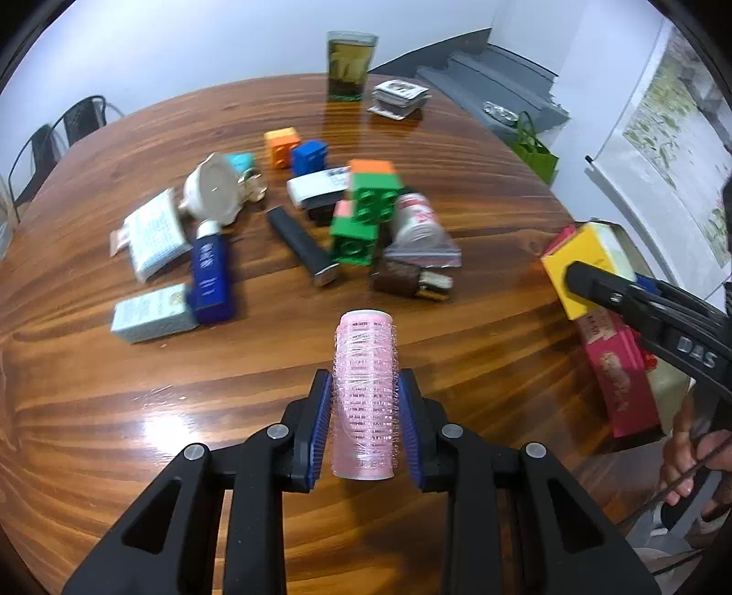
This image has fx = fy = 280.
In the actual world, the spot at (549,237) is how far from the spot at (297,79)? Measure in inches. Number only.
23.2
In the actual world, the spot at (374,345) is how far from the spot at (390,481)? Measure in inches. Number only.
3.8
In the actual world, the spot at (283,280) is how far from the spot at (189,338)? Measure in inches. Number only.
3.2
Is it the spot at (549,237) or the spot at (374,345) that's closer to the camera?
spot at (374,345)
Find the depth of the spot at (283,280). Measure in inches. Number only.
8.0
